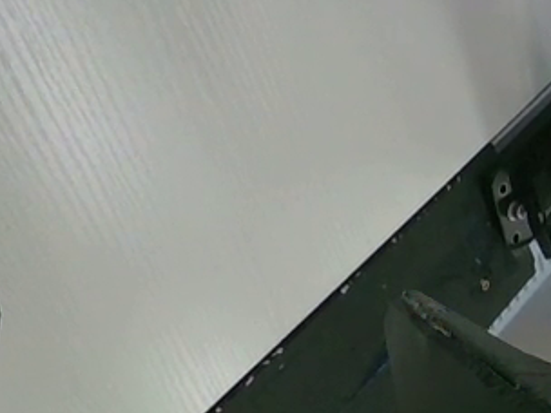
Let me know the depth of the point at <2, 317>. Round it. About 27 centimetres.
Which object, the point at <138, 268> or the point at <454, 192>, has more distance to the camera? The point at <454, 192>.
The point at <363, 406> is how far from the camera? Round it. About 43 centimetres.
What's the as-the-crow-flies distance from the point at <138, 268> to the point at <2, 317>? Round it. About 6 centimetres.
